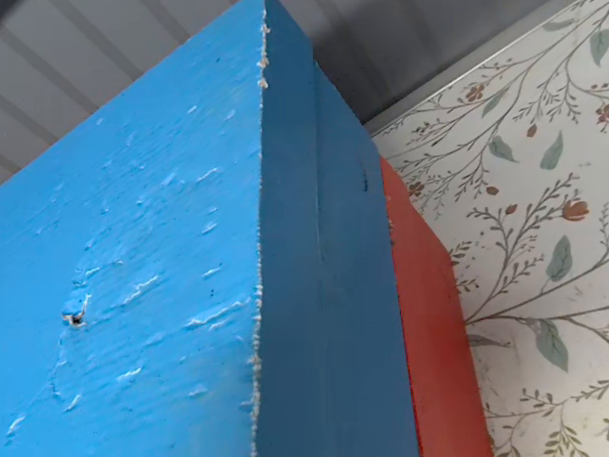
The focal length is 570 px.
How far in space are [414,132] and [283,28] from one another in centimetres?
27.1

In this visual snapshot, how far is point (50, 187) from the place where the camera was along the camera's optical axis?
31.0 centimetres

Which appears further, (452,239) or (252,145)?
(452,239)

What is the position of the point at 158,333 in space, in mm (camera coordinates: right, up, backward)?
(-50, -34, -188)

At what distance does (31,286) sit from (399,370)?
0.176m

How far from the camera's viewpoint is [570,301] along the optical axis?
363 mm

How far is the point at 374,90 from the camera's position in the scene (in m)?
0.570

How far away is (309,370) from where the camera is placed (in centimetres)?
18.3

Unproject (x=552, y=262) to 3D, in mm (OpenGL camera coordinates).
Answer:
(163, -22, -383)

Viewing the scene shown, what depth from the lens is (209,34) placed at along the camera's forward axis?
0.283 meters

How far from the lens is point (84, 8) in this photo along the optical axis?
1.565 ft

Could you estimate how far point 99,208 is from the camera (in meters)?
0.262

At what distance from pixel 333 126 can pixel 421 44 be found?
0.293 m

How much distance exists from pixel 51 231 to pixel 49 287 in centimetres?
4.0

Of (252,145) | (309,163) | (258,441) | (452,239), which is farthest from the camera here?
(452,239)

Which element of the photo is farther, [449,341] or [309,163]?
[449,341]

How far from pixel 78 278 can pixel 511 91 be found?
1.234ft

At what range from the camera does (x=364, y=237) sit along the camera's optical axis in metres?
0.273

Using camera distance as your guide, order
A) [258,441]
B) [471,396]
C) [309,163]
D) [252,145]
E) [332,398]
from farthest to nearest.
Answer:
[471,396]
[309,163]
[252,145]
[332,398]
[258,441]

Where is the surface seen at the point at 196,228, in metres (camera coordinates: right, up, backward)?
(-0.040, -0.001, -0.208)

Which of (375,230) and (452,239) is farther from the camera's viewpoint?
(452,239)

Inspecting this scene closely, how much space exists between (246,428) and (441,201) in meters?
0.346

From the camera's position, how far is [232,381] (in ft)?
0.525
